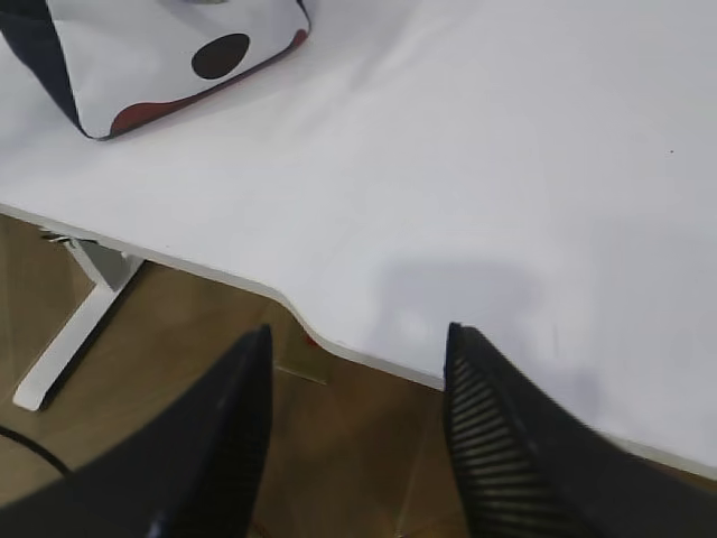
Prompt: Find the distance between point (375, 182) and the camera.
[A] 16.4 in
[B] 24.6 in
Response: A

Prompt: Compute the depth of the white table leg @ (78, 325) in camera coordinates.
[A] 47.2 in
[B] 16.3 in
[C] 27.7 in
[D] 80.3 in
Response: A

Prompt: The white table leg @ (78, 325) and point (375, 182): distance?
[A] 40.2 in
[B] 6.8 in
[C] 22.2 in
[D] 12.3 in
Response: A

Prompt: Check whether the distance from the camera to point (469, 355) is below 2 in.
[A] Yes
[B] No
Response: B

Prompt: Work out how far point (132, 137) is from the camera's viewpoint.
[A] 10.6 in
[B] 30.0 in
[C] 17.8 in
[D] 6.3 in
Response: C

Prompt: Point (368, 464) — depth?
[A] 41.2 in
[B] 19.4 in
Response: A

